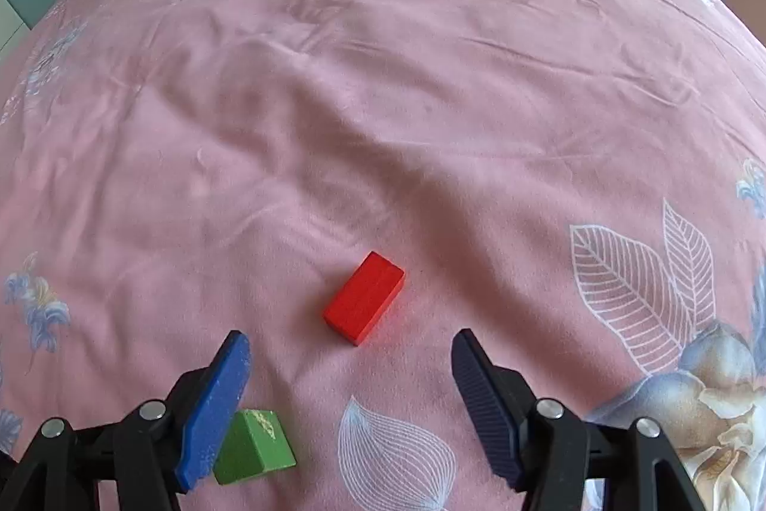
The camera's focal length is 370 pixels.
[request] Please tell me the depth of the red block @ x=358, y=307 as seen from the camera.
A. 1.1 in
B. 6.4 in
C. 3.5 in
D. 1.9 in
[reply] B
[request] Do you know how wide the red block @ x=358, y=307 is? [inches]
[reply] 0.9 in
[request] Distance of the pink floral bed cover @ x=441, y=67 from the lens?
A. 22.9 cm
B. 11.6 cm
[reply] A
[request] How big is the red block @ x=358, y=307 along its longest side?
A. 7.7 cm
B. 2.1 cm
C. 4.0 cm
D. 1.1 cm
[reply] C
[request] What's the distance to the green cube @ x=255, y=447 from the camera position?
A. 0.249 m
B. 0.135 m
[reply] B
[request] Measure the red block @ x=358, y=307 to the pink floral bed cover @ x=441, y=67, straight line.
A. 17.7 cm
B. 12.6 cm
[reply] A
